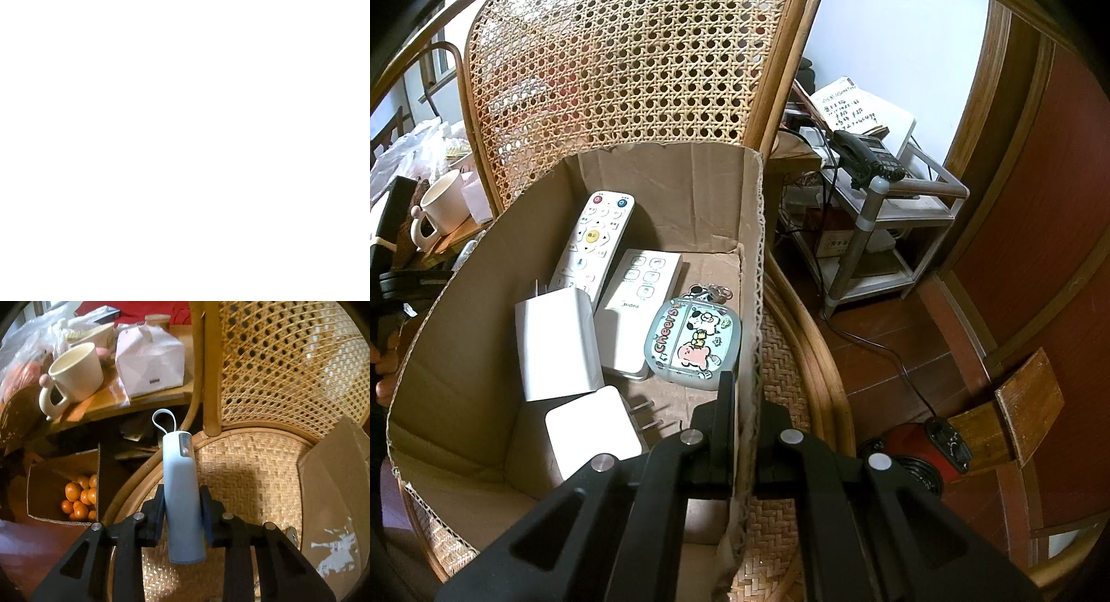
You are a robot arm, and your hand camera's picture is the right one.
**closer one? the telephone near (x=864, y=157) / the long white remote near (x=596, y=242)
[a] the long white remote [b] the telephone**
a

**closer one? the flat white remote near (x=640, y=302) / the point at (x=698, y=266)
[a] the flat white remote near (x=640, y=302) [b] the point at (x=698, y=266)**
a

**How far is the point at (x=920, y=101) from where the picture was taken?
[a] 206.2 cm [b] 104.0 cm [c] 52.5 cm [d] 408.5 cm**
c

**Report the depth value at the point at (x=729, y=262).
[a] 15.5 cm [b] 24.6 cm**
b

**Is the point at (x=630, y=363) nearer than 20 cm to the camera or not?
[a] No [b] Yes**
b

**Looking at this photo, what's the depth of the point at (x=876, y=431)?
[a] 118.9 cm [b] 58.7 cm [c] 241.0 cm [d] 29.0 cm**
b

